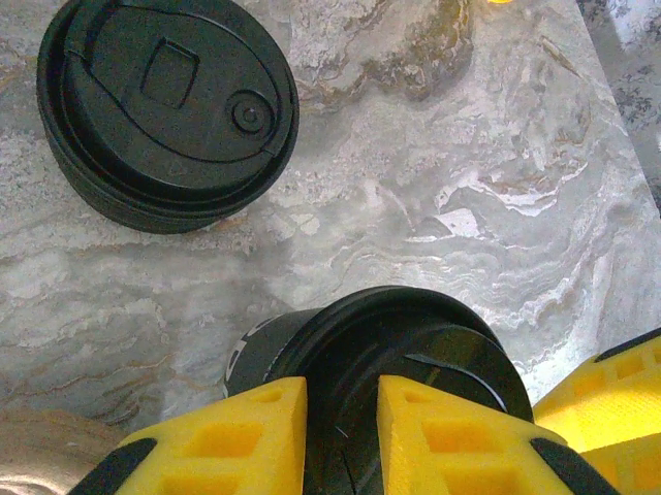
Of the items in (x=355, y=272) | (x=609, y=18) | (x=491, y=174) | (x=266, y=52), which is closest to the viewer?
(x=266, y=52)

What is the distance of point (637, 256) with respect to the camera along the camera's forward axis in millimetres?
362

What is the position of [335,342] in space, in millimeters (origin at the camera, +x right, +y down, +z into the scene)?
(0, 24, 104)

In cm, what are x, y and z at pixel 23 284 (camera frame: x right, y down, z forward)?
(-12.9, 1.5, 16.5)

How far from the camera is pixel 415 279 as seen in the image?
0.25m

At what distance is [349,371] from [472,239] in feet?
0.68

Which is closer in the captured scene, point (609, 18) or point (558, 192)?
point (558, 192)

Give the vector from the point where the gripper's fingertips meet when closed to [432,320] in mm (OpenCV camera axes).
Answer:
(25, -15, 17)

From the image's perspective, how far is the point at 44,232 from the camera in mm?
170

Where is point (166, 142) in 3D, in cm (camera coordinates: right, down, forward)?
(-5.5, -3.4, 13.1)

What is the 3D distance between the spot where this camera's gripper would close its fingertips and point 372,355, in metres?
0.01

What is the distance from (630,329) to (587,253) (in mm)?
85

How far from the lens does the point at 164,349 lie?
18.6 centimetres

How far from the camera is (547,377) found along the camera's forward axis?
29.7 cm

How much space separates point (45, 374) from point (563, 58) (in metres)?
0.41

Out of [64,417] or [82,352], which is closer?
[64,417]

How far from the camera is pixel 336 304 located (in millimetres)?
113

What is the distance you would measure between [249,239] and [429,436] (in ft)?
0.51

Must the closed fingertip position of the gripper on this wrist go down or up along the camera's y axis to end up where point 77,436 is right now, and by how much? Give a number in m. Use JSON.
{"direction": "down", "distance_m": 0.020}

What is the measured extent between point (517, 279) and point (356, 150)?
15.3cm

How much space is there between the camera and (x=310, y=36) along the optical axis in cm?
23.4

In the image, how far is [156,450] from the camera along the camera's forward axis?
0.06 m

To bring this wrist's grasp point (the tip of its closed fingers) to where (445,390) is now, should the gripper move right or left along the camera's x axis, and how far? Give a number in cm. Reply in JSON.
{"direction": "right", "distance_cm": 2.7}

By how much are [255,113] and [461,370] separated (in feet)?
0.36

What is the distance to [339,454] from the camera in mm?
87

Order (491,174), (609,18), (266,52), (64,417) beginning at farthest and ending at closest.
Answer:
(609,18), (491,174), (266,52), (64,417)

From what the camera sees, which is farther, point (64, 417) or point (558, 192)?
point (558, 192)
